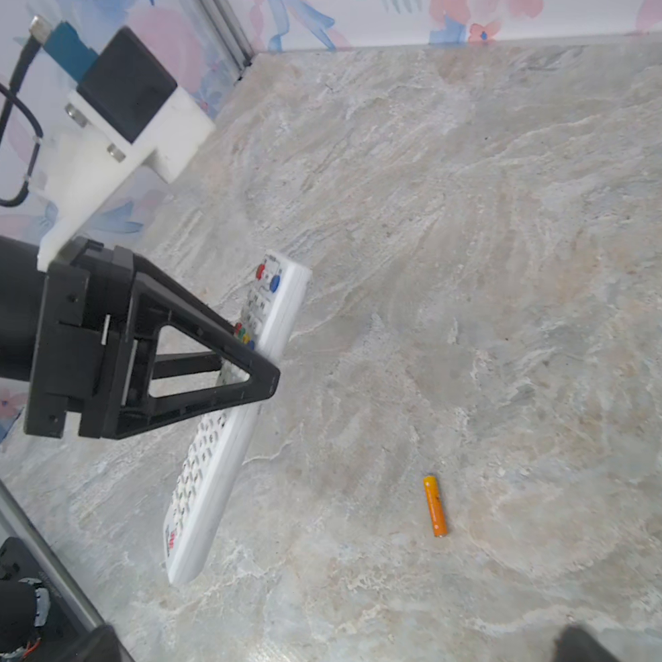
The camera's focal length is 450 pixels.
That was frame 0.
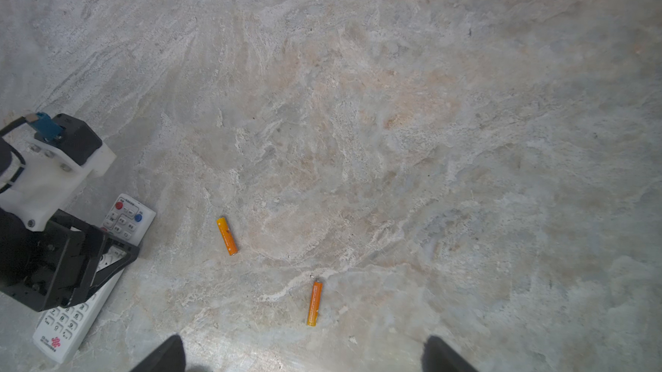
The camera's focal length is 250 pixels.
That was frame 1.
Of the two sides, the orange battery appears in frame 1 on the left.
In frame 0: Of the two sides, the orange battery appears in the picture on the right.
